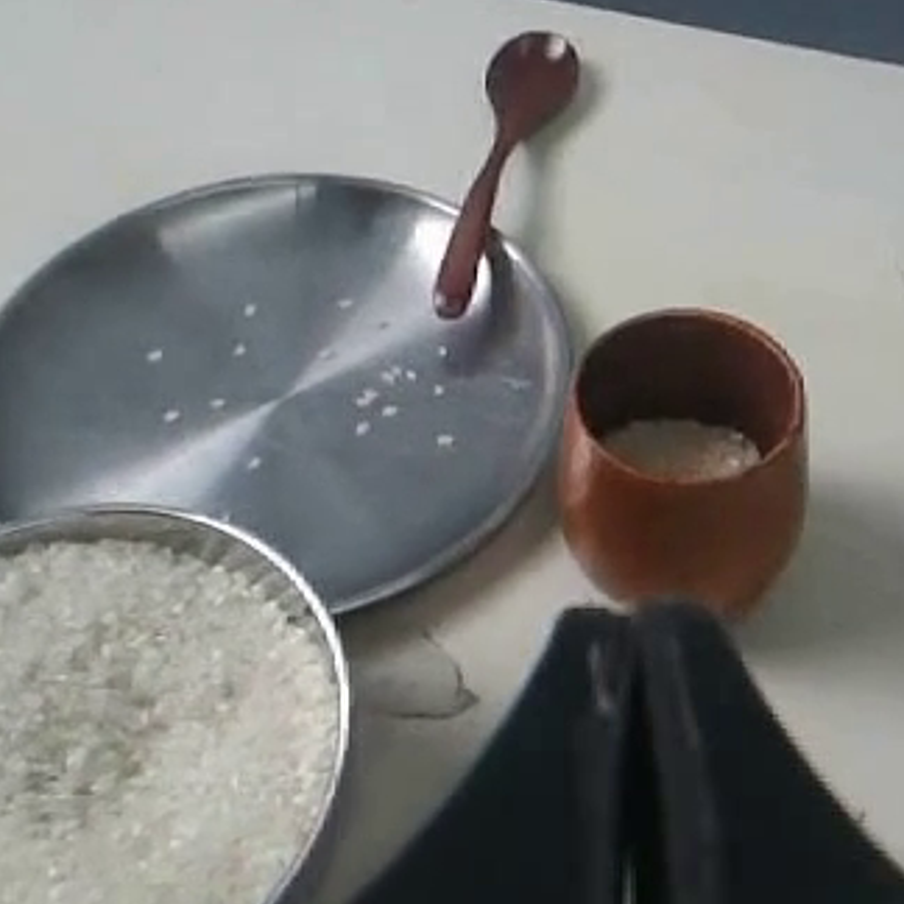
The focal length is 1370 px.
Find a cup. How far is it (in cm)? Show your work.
Pixel: (682, 503)
Endpoints: (566, 447), (807, 471)
Size in pixels = sqrt((807 - 566)^2 + (471 - 447)^2) = 242 px
Actual size: about 6.8 cm
Depth = focal length * actual size / size in pixels = 1370 * 6.8 / 242 = 38.5 cm
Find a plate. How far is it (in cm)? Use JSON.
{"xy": [99, 397], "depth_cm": 46.9}
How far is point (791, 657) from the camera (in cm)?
41.4
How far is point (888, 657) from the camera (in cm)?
41.5
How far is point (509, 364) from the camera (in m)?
0.481
